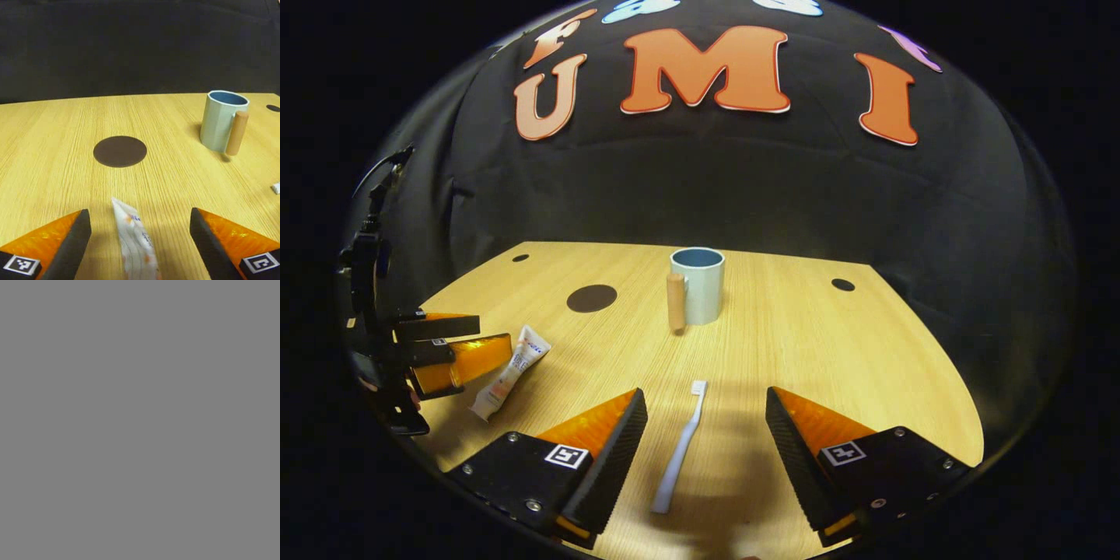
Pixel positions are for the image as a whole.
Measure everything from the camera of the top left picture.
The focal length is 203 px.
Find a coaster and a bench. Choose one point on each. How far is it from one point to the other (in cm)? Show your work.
Coaster: at (120, 150), depth ≈ 36.1 cm
Bench: at (18, 173), depth ≈ 29.0 cm
Gap across the image ≈ 17.3 cm
Depth gap = 36.1 − 29.0 = 7.1 cm
Straight-line distance = √(gap across the image² + depth gap²) = √(17.3² + 7.1²) = 18.7 cm
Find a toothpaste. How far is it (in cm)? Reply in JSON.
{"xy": [141, 266], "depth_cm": 16.3}
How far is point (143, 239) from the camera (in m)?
0.191
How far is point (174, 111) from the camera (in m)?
0.512
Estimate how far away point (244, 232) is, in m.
0.102
